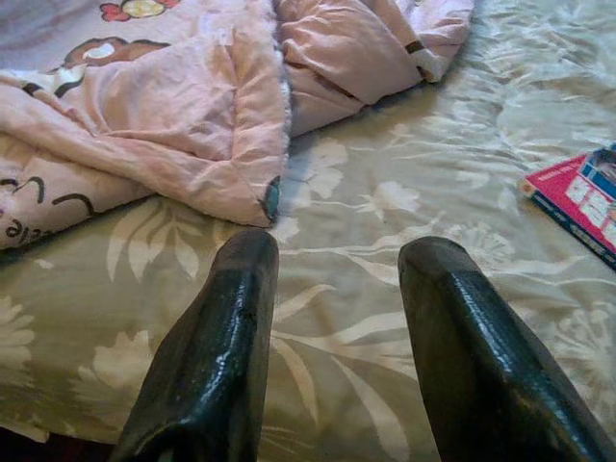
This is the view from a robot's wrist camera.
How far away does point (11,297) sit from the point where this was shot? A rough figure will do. 12in or so.
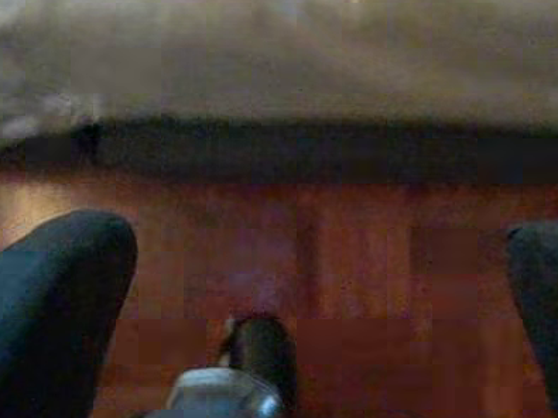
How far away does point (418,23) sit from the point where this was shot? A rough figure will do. 12in or so.
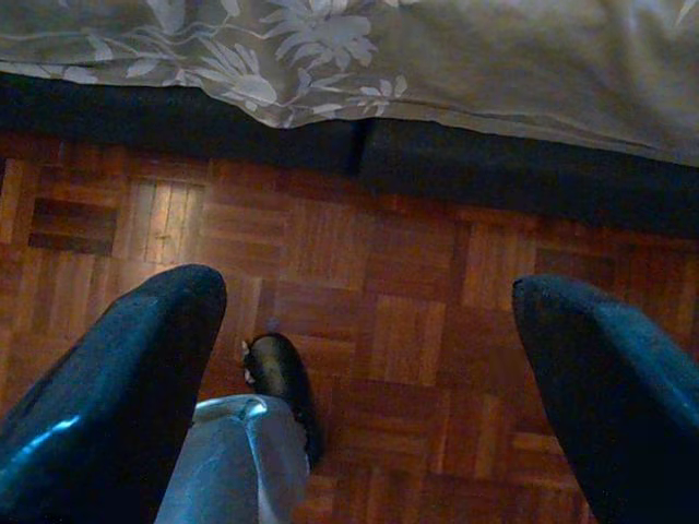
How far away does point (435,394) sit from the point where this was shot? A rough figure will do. 27in or so.
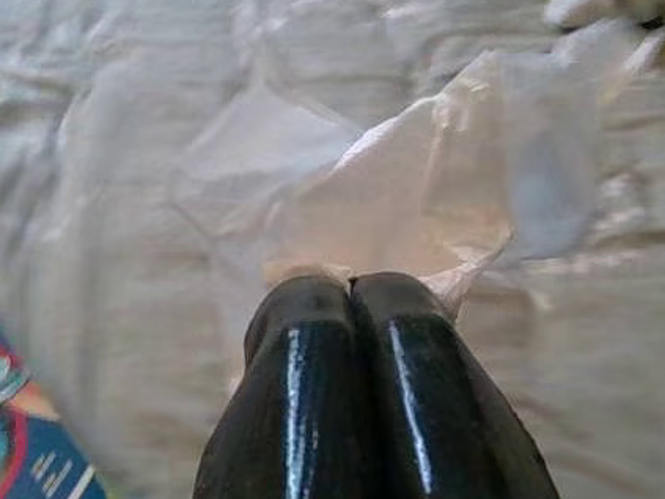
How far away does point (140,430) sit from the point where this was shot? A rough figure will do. 12in or so.
